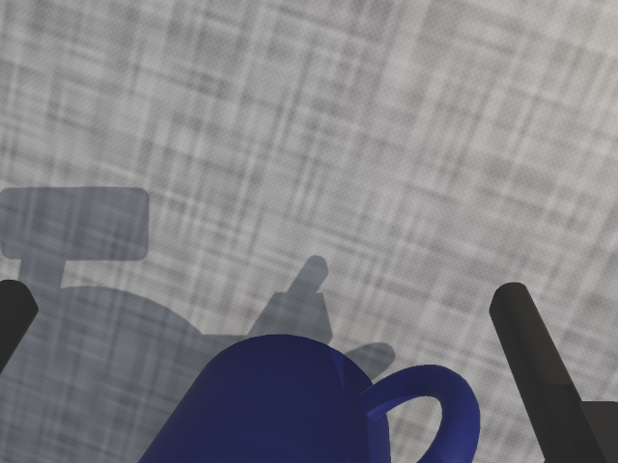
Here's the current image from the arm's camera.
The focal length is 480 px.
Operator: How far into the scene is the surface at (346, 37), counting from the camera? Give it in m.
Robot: 0.163
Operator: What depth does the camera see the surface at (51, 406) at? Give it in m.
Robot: 0.209
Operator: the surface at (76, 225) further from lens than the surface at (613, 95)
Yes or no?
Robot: yes
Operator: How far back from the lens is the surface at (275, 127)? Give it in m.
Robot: 0.173
